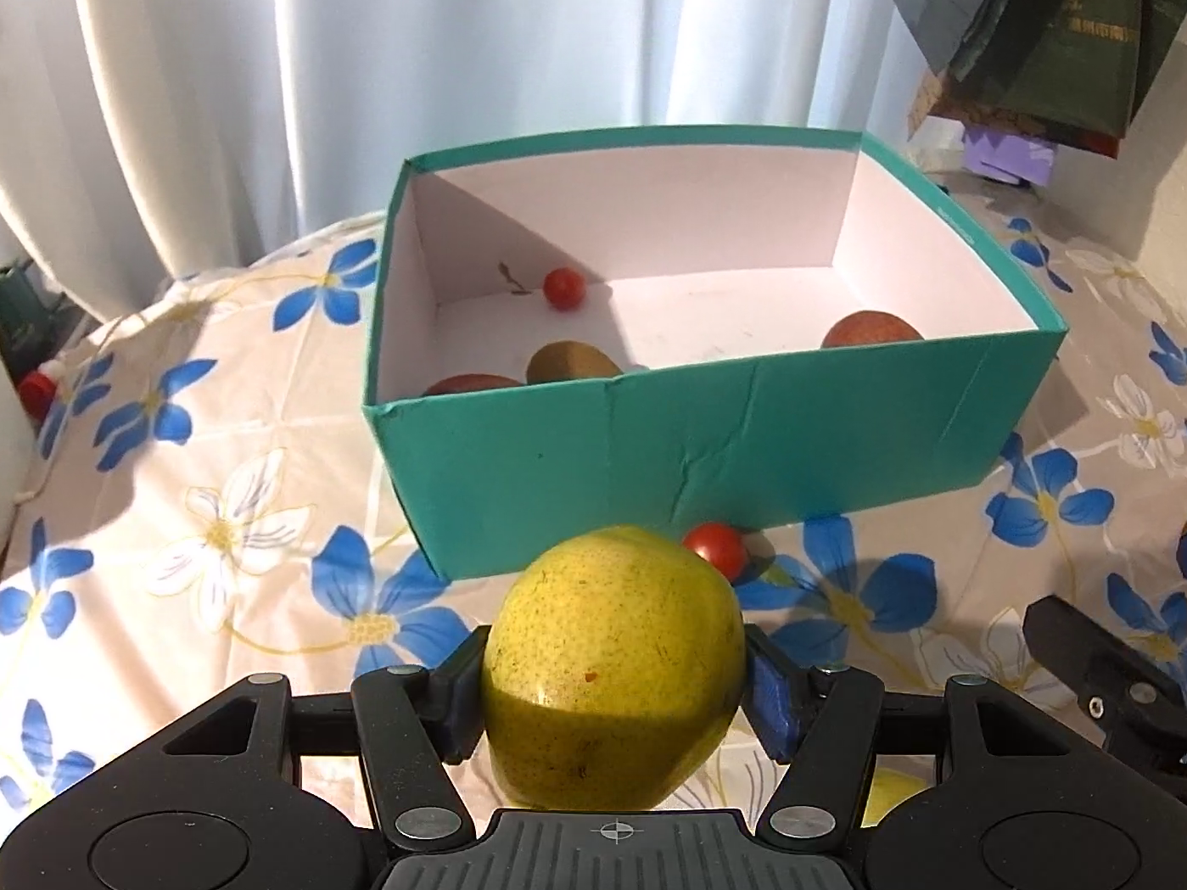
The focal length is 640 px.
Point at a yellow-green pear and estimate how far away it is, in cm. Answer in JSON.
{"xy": [613, 664], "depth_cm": 10.6}
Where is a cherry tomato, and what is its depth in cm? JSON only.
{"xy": [564, 288], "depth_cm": 37.0}
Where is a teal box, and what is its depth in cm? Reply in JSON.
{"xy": [698, 452], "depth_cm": 22.9}
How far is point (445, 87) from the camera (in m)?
0.432
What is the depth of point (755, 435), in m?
0.227
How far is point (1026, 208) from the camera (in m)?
0.519
